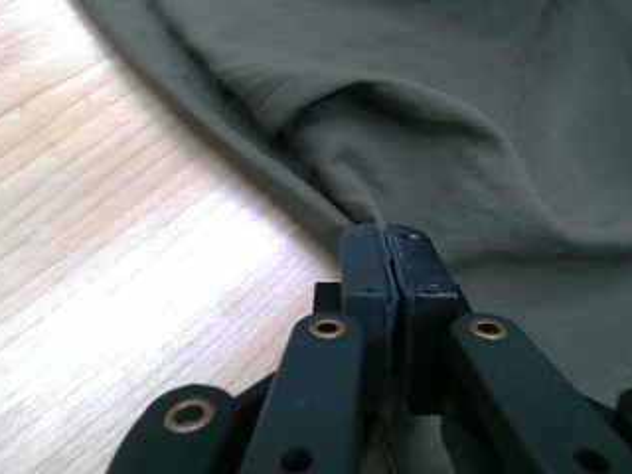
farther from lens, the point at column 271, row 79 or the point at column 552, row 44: the point at column 552, row 44
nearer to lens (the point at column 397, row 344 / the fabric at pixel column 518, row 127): the point at column 397, row 344
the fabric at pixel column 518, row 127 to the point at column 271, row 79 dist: 7.7 cm
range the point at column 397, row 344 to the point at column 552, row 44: 13.1 cm
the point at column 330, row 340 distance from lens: 7.0 cm
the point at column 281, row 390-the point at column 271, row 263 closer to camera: the point at column 281, row 390
